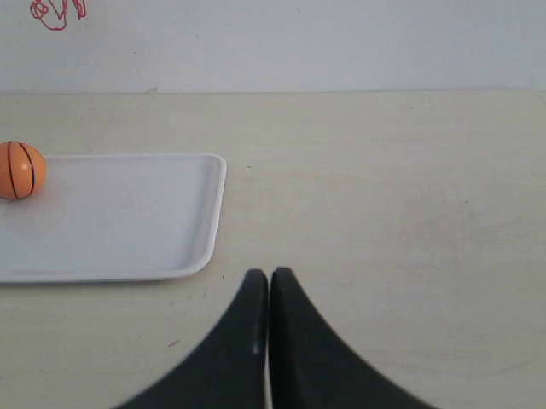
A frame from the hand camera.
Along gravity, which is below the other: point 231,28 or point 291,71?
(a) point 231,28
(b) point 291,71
b
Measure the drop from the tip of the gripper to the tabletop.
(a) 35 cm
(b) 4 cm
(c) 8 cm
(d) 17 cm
d
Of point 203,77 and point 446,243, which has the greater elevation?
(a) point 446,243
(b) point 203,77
b
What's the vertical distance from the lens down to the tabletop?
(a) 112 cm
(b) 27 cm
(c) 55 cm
b
